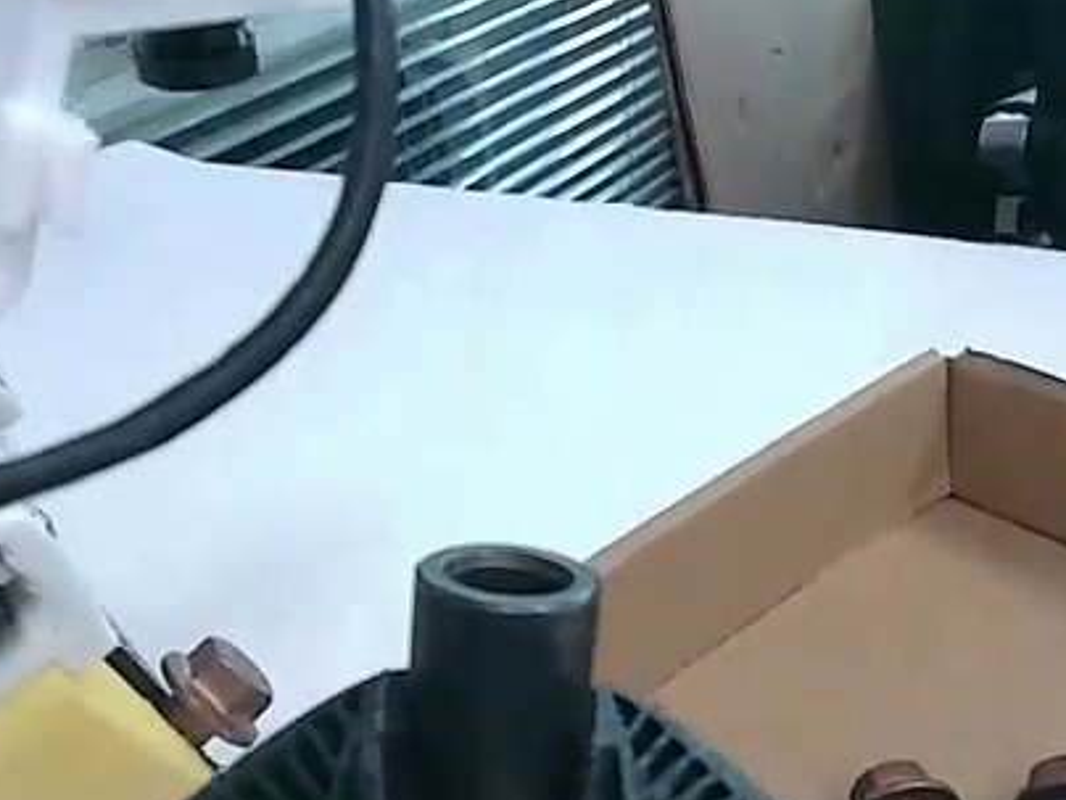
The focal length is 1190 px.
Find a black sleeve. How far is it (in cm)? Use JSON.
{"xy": [500, 719], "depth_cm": 11.8}
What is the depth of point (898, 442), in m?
0.321
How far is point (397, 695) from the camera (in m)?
0.125
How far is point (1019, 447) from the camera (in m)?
0.313
